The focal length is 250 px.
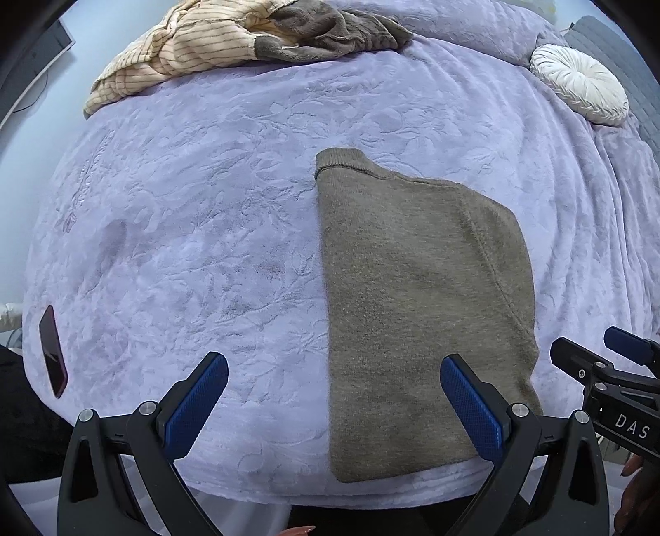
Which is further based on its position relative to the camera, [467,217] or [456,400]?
[467,217]

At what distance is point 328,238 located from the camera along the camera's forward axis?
214mm

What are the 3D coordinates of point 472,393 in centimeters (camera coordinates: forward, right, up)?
(7.5, 5.1, -4.1)

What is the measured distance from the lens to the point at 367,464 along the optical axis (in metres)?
0.156

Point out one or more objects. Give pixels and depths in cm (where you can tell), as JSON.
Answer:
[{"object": "lavender bedspread", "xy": [198, 230], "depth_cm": 25.7}, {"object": "dark phone", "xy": [53, 351]}, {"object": "round white cushion", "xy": [578, 83]}, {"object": "olive-brown knit sweater", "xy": [420, 297], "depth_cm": 19.3}]

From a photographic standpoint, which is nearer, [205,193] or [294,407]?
[294,407]

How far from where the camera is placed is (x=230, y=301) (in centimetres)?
23.5

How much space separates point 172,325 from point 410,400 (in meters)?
0.238

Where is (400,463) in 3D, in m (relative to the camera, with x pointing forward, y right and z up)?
(0.156, 0.054, -0.144)

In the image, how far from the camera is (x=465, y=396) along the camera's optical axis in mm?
80

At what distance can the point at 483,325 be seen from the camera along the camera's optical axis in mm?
192

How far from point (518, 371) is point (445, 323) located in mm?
100

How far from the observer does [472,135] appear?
29.3 cm

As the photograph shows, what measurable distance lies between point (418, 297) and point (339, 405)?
104 mm

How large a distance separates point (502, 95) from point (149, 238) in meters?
0.680

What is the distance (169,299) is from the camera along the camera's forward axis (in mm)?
235

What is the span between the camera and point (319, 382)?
21.2cm

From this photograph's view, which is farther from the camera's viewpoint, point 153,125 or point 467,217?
point 153,125
